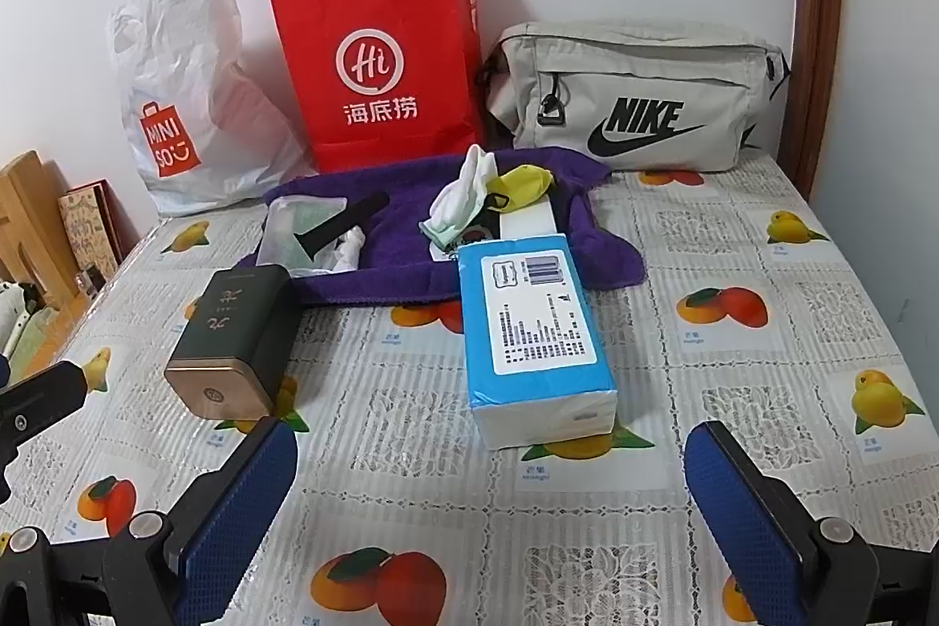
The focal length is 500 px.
Question: Would swinging the camera right bring the dark tin box at (236, 342) closer to the middle of the image?
Answer: No.

Question: To group a napkin with the dark tin box at (236, 342), which side of the photo, left or right, should it be placed on?
Answer: Left.

